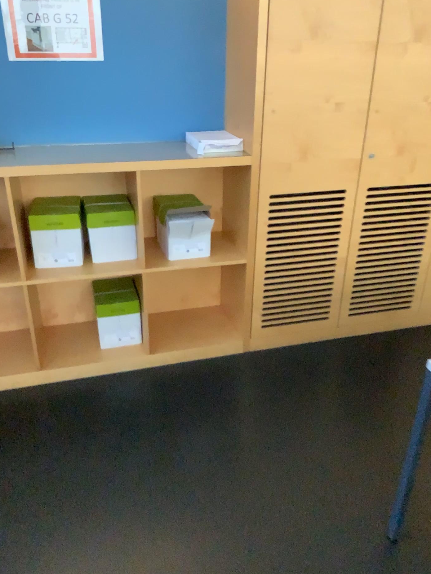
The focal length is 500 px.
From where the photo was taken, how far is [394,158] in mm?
2523

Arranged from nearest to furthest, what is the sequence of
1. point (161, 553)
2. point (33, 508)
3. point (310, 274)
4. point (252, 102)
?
point (161, 553) → point (33, 508) → point (252, 102) → point (310, 274)

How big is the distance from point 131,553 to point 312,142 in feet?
6.15

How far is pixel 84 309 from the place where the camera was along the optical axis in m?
2.88

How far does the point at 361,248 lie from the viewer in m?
2.72

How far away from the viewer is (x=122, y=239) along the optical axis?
2.44 m

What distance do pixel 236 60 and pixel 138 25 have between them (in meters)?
0.49

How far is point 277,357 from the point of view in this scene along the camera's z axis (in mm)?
2712

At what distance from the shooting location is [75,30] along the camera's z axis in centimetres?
227

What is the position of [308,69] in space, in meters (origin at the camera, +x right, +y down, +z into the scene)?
(0.41, -0.97, 2.21)

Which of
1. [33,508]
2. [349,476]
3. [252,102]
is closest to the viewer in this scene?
[33,508]

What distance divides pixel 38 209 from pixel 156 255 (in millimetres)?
640

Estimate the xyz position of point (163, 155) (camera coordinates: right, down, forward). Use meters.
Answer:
(-0.26, -0.66, 2.48)

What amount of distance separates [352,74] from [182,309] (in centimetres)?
157

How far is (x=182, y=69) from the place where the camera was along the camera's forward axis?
97.3 inches

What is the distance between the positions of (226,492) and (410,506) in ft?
2.24

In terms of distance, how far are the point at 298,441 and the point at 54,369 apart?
49.1 inches

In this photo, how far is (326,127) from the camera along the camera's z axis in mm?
2349

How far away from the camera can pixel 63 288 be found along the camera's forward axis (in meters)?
2.80

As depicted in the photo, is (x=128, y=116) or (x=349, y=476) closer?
(x=349, y=476)

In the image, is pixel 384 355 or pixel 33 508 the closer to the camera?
pixel 33 508

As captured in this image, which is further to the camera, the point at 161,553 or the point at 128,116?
the point at 128,116

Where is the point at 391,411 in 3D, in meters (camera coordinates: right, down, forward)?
(0.82, 0.58, 2.33)
